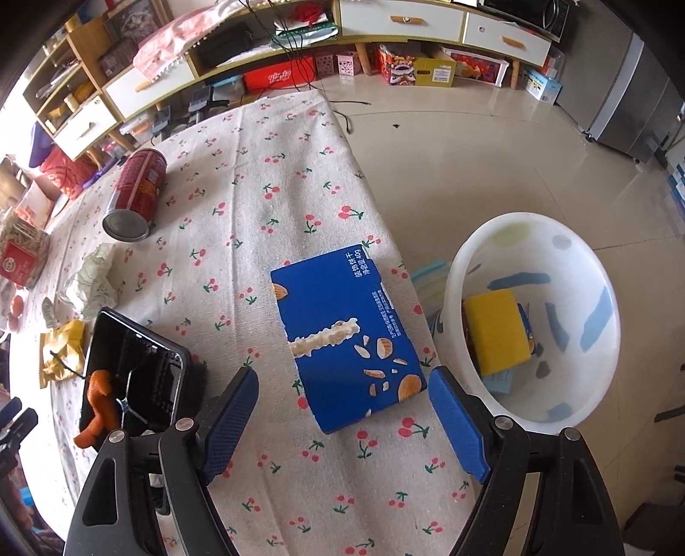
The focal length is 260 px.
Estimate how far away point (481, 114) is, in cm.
67.8
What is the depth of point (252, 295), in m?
0.16
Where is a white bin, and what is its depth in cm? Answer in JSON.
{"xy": [540, 316], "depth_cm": 27.1}
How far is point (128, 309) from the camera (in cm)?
17.0
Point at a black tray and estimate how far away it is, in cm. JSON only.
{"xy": [133, 372], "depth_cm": 12.9}
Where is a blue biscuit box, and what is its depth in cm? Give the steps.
Position in the image: (347, 333)
Edges: (293, 355), (395, 312)
Apparent size = sqrt((395 - 293)^2 + (355 - 312)^2) = 111 px
Physical size ≈ 5.7 cm
Depth = focal length * physical size / apparent size = 260 * 5.7 / 111 = 13.4 cm
